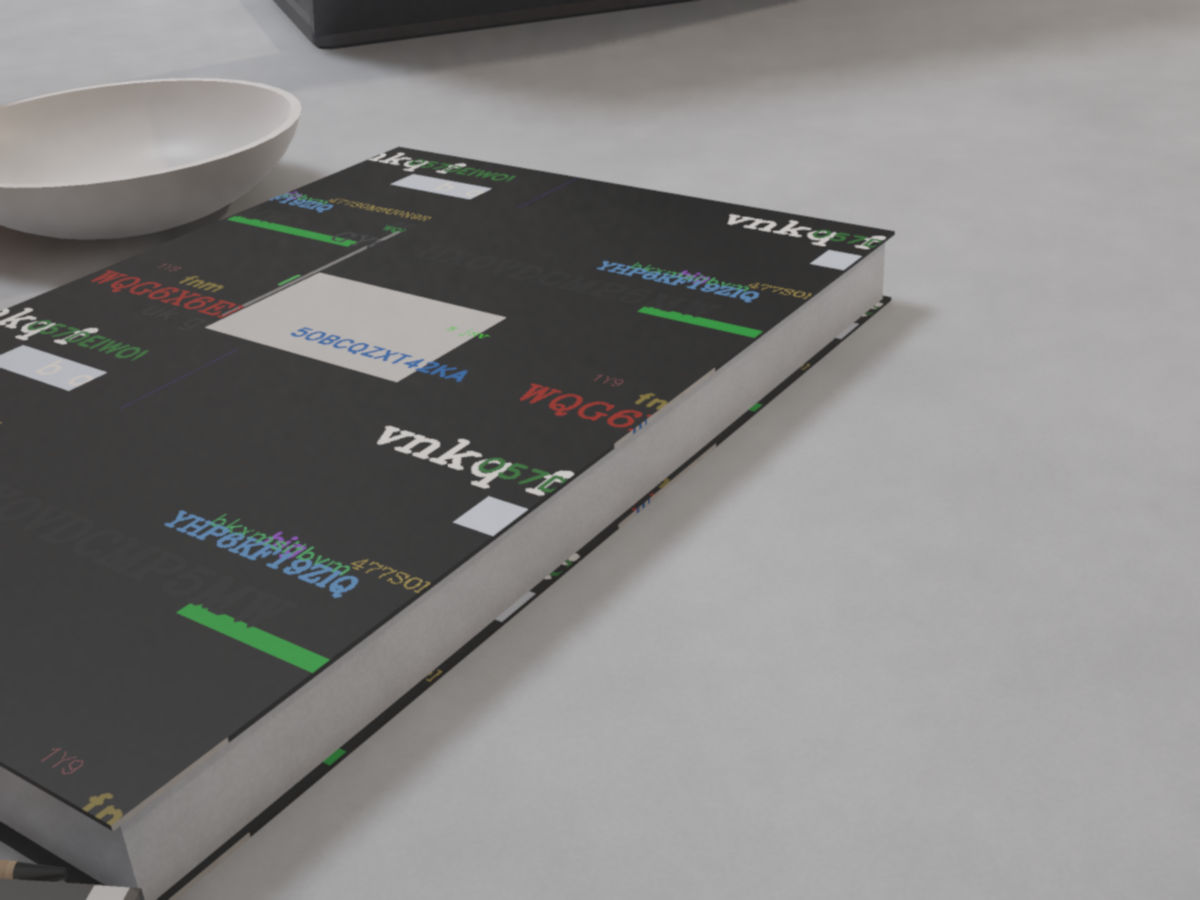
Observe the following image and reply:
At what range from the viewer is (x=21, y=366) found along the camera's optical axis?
301 mm

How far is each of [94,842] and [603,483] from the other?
0.109m

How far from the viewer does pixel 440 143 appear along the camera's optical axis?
0.490 m

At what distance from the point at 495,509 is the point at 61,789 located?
0.274 feet

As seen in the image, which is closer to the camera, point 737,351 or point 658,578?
point 658,578

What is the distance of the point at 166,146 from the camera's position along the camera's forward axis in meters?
0.474

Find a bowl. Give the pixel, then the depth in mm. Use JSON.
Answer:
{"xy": [134, 145], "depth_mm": 474}

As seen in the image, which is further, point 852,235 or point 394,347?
point 852,235

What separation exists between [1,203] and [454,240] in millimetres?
133

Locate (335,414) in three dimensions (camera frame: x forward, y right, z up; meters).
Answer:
(0.274, -0.051, 0.007)

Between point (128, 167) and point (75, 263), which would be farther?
point (128, 167)

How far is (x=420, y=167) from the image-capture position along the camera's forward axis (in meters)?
0.408

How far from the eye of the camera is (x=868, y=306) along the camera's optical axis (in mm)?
346

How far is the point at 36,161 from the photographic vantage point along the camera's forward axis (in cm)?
45.9

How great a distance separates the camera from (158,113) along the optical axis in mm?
478

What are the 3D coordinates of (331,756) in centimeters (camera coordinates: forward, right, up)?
(21.3, -4.0, -4.6)

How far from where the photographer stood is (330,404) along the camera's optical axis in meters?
0.278

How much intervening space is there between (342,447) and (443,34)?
41.8cm
